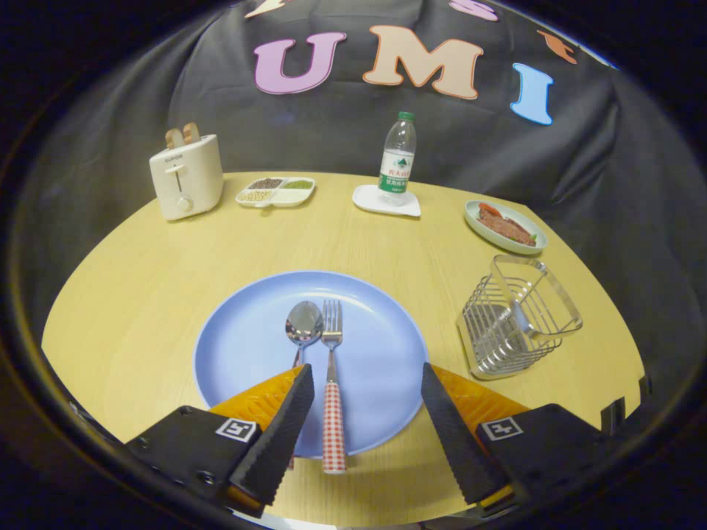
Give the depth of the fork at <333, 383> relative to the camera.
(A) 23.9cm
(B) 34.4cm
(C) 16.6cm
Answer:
C
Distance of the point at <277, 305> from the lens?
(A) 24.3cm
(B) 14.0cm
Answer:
A
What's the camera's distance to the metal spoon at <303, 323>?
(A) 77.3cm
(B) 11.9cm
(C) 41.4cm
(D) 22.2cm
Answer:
D
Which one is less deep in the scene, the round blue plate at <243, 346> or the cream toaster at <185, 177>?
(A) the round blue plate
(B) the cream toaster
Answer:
A
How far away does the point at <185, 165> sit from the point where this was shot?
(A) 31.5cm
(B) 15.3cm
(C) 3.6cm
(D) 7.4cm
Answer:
A
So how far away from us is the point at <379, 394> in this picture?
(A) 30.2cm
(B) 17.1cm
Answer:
B
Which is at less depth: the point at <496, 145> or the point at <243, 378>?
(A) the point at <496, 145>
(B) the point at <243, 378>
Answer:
B
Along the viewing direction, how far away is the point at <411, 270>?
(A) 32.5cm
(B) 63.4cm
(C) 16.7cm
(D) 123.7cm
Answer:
A
